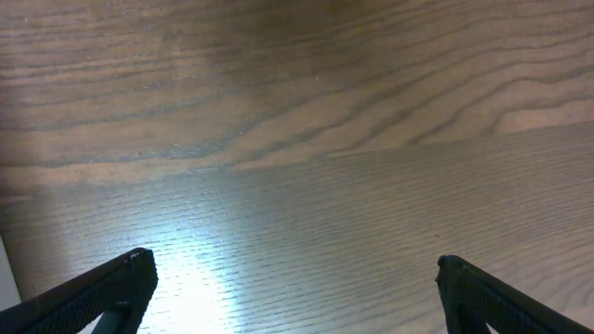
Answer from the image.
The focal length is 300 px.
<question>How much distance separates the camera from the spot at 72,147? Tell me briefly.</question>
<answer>Depth: 21.1 centimeters.</answer>
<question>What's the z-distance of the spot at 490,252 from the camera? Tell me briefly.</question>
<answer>27.1 centimeters.</answer>
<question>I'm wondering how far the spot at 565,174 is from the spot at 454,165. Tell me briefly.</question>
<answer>I get 11.3 centimeters.</answer>
